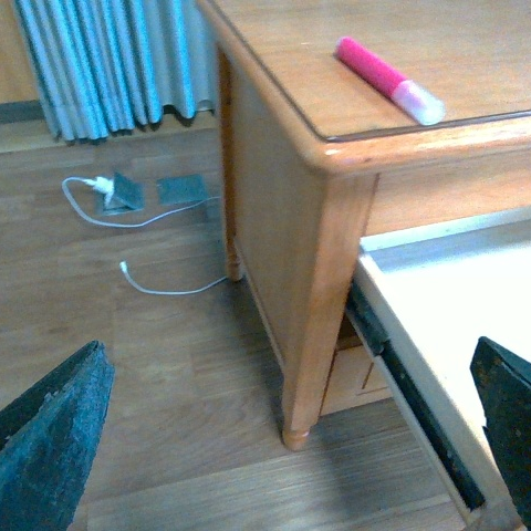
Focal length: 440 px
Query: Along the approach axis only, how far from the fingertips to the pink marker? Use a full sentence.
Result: The approach-axis offset between the TCP and the pink marker is 255 mm.
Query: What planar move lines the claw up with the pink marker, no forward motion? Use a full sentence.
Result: To aim the arm at the pink marker, jog it 90 mm to the right and 33 mm up.
